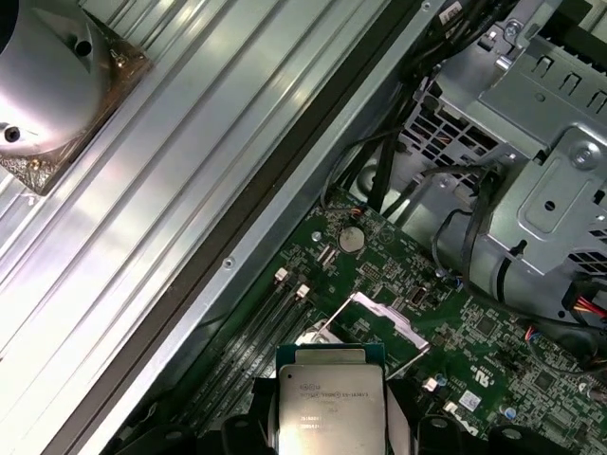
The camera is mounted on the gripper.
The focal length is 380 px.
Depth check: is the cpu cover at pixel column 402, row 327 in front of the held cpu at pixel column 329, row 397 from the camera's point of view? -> no
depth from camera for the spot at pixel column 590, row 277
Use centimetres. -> 29.7 centimetres
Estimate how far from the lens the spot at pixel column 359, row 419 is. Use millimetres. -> 148 millimetres
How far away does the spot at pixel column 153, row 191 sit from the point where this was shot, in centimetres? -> 33.8 centimetres
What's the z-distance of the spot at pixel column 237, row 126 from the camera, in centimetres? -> 34.0 centimetres
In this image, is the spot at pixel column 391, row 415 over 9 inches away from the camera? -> no
